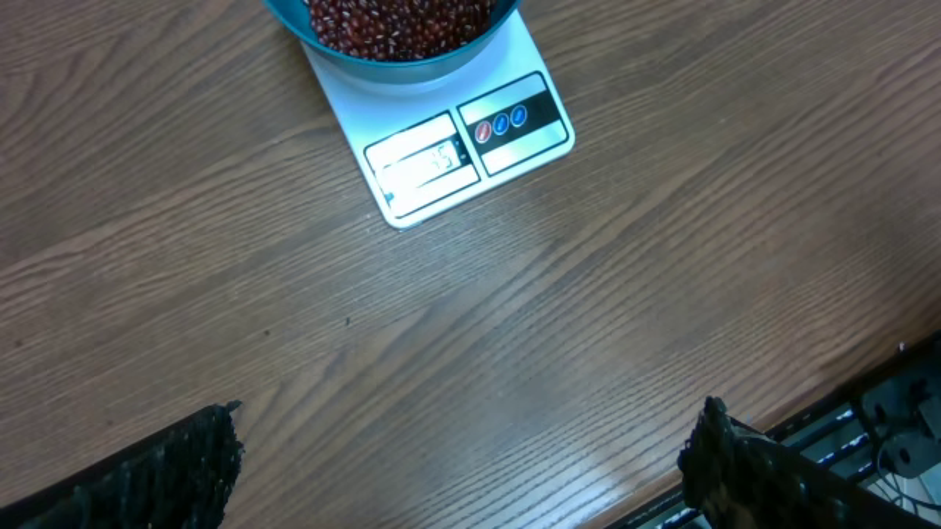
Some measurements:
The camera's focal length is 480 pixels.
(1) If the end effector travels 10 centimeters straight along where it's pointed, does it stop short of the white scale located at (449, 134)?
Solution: Yep.
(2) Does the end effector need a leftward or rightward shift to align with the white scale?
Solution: Left.
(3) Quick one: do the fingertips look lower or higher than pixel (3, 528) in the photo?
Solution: Higher.
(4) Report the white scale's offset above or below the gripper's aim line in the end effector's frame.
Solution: Up: 0.7 centimeters.
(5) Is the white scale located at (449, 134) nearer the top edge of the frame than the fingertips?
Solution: Yep.
